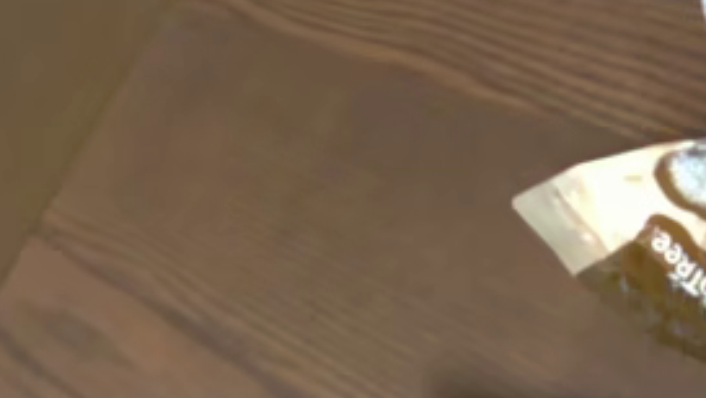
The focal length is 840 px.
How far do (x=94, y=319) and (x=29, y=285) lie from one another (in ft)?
0.223

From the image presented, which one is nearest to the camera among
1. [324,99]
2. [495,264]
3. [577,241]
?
[577,241]

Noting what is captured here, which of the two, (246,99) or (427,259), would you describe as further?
(246,99)

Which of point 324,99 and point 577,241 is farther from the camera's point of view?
point 324,99

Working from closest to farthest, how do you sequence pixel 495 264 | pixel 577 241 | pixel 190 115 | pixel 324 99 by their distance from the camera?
pixel 577 241 < pixel 495 264 < pixel 324 99 < pixel 190 115

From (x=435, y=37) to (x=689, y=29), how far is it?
14.1cm

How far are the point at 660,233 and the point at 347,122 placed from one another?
0.662 feet

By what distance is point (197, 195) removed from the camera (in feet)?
1.734

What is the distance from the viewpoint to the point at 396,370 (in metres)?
0.420

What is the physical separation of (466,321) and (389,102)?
144 mm

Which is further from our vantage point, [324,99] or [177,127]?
[177,127]

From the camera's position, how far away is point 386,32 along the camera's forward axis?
51.2 cm

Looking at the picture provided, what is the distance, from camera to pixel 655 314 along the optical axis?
358mm

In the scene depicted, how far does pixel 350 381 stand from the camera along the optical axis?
430 mm

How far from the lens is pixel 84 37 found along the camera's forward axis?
58.3 cm

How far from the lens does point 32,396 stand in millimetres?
525

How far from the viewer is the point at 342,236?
467 millimetres

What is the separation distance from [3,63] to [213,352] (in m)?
0.235

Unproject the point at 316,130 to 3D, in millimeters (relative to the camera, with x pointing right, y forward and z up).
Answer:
(-21, 506, 40)

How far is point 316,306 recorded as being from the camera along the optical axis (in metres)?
0.457

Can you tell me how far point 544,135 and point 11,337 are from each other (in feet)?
1.195

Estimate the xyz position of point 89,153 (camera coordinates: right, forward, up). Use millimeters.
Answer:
(-180, 589, 30)

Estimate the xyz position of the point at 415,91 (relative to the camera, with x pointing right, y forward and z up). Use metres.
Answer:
(0.036, 0.484, 0.060)
